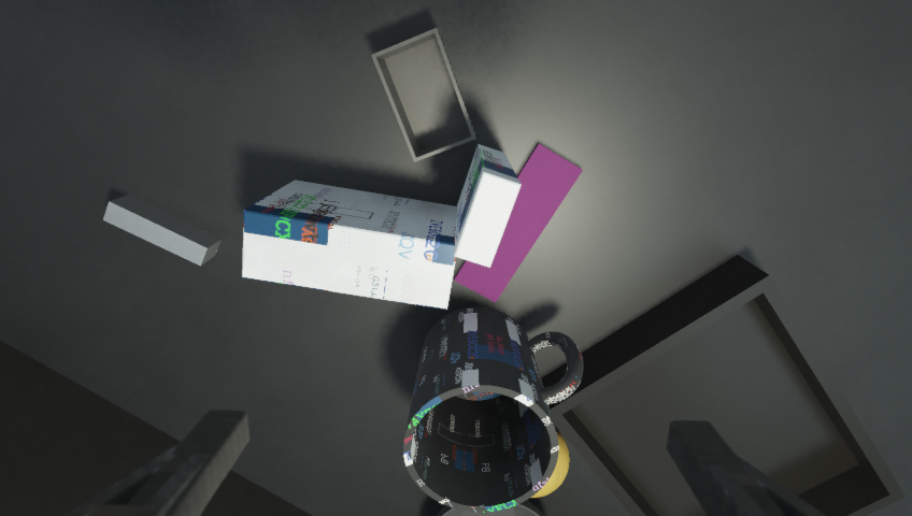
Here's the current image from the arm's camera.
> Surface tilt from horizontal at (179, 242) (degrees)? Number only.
1
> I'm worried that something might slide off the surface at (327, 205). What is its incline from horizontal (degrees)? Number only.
90
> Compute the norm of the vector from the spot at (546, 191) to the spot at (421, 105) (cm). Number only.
10.0
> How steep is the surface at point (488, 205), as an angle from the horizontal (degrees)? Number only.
0
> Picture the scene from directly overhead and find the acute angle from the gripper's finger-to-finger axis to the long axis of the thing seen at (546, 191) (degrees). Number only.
61
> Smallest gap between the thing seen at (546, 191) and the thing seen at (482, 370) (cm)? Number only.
0.6
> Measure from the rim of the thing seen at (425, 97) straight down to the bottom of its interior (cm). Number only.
3.2
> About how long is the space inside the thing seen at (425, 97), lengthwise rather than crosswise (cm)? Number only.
6.1
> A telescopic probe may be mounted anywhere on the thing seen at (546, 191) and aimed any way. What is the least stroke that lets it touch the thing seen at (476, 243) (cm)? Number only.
0.7
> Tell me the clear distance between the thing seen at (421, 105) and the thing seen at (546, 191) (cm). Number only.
3.9
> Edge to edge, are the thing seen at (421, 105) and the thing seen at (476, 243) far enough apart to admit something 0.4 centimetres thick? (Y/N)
Y.
